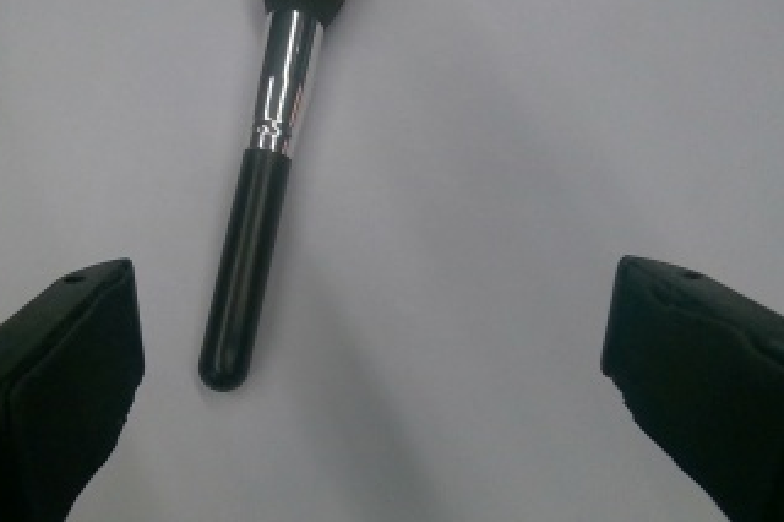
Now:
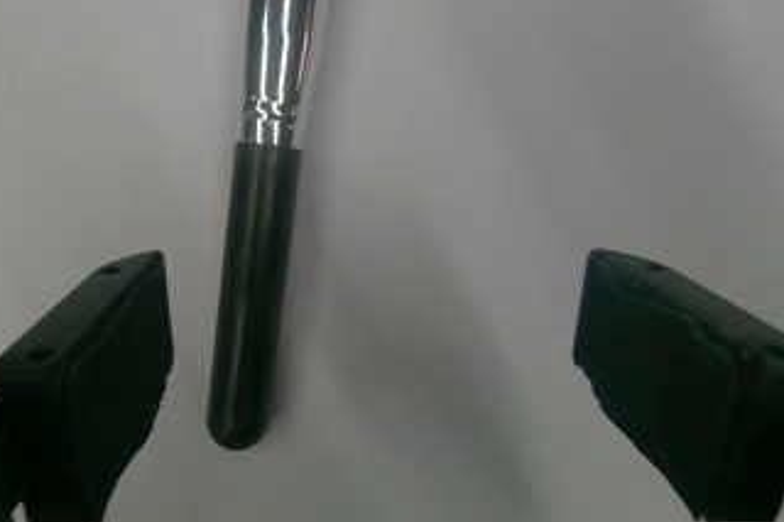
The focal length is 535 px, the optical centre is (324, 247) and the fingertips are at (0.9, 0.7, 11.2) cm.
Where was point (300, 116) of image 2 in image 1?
[292, 136]
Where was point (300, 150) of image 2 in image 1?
[291, 161]
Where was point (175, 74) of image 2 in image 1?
[197, 105]
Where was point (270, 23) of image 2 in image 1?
[275, 70]
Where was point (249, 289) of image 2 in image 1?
[244, 252]
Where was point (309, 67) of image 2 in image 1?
[302, 104]
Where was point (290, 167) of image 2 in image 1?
[282, 172]
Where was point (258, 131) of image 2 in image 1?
[260, 141]
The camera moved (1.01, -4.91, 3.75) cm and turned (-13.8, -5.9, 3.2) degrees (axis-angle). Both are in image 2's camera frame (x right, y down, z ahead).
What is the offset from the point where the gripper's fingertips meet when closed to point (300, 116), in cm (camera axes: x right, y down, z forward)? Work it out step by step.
Same point in image 1: (292, 136)
Lens distortion: small
With the camera's turn undone = (292, 136) rotated by (13.8, 5.9, -3.2) degrees = (337, -8)
Parallax in y = -8 - 116 = -124 px
Pixels from centre = -8 - 247 = -255 px
Depth = (focal length * move down - pixels from centre * move ahead) / parallax = (535 * (-4.91) - (-255) * 3.75) / (-124) = (-2626.85 - (-956.25)) / (-124) = -1670.6 / (-124) = 13.5 cm
Right of the camera = (x - centre x) * depth / focal length = (300 - 324) * 13.5 / 535 = -0.6 cm
Down from the camera = (y - centre y) * depth / focal length = (116 - 247) * 13.5 / 535 = -3.3 cm
From the fingertips = (right, down, depth) - fingertips = (-0.6, -3.3, 13.5) - (0.9, 0.7, 11.2) = (-1.5, -4.0, 2.3) cm
Would the fingertips close on that exact spot? no
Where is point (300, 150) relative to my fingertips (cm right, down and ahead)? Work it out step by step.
Same point in image 1: (291, 161)
Lens distortion: small
With the camera's turn undone = (291, 161) rotated by (13.8, 5.9, -3.2) degrees = (337, 21)
Parallax in y = 21 - 150 = -129 px
Pixels from centre = 21 - 247 = -226 px
Depth = (focal length * move down - pixels from centre * move ahead) / parallax = (535 * (-4.91) - (-226) * 3.75) / (-129) = (-2626.85 - (-847.5)) / (-129) = -1779.35 / (-129) = 13.8 cm
Right of the camera = (x - centre x) * depth / focal length = (300 - 324) * 13.8 / 535 = -0.6 cm
Down from the camera = (y - centre y) * depth / focal length = (150 - 247) * 13.8 / 535 = -2.5 cm
From the fingertips = (right, down, depth) - fingertips = (-0.6, -2.5, 13.8) - (0.9, 0.7, 11.2) = (-1.5, -3.2, 2.6) cm
Would the fingertips close on that exact spot? no
